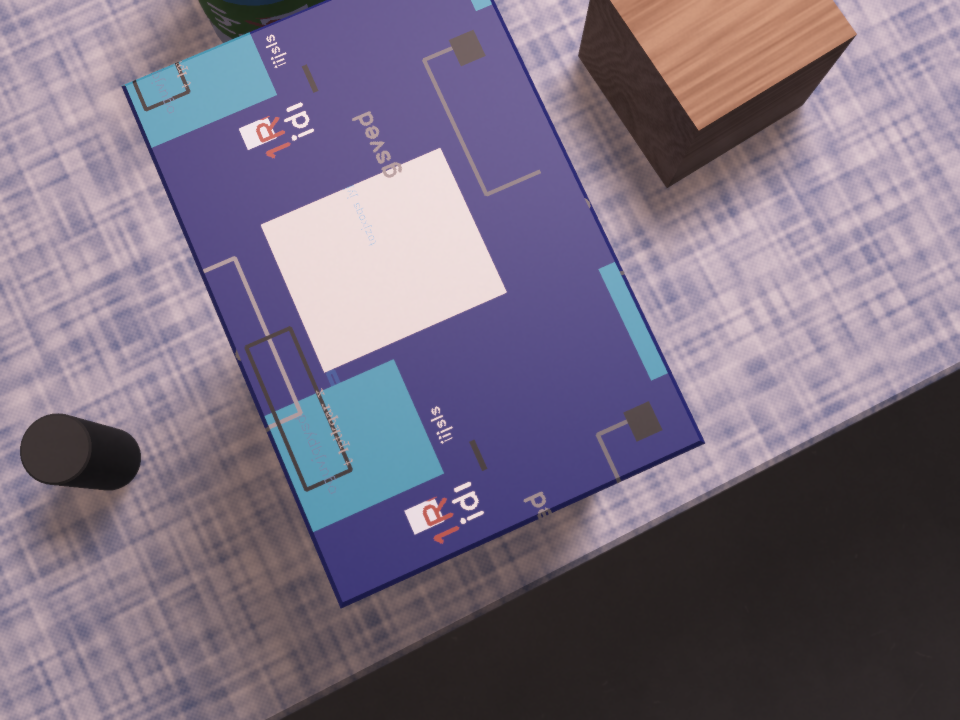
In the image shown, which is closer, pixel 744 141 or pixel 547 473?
pixel 547 473

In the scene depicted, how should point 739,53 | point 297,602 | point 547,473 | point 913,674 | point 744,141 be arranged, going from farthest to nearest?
point 913,674, point 744,141, point 297,602, point 739,53, point 547,473

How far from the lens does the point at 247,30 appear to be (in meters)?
0.33

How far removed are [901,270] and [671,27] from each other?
4.24 inches

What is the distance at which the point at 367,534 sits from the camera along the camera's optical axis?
0.17 m

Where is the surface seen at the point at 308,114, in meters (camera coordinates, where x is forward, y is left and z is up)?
(0.184, 0.028, 0.040)

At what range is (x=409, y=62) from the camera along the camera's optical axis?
7.31 inches

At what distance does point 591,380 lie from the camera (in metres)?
0.18

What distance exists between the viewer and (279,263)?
181 millimetres

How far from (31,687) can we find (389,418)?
205mm

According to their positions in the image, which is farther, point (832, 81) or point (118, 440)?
point (832, 81)

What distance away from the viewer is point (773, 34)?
300 millimetres

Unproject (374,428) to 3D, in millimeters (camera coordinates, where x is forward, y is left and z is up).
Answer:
(177, 17, -11)

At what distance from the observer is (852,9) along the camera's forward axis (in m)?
0.35

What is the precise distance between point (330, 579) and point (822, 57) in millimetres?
207

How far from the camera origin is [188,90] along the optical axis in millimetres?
185

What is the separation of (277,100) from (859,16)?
0.782ft
